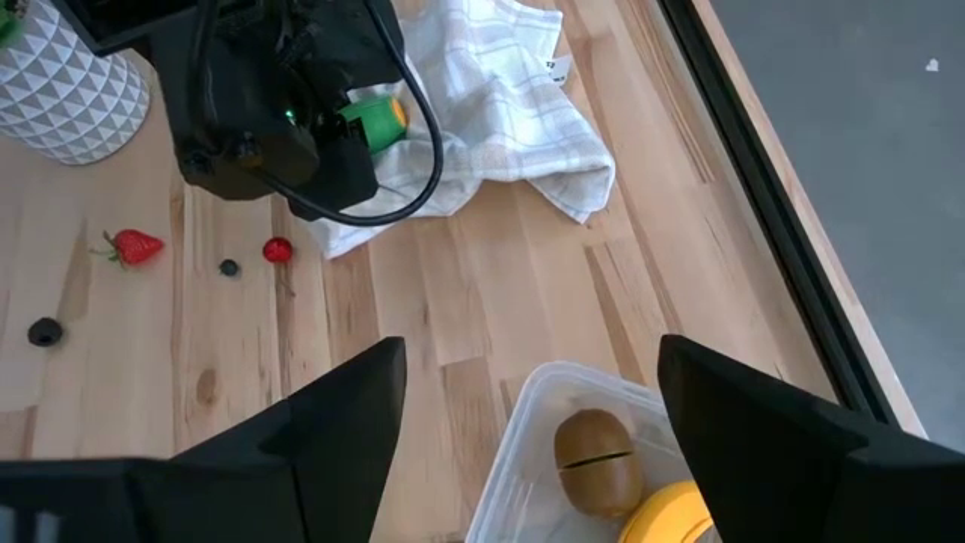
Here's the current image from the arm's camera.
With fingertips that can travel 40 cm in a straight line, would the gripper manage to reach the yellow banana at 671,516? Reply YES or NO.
YES
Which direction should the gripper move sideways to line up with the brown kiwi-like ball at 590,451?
Right
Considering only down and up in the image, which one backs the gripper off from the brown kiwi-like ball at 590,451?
Up
